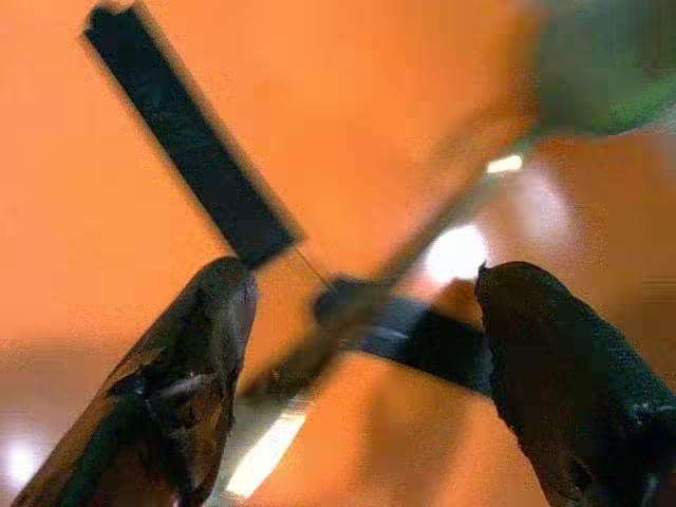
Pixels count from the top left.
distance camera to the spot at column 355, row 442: 102mm
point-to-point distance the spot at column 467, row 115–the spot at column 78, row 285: 108mm
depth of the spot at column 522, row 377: 79mm
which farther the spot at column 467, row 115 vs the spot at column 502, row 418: the spot at column 467, row 115
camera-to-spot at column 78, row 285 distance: 106mm
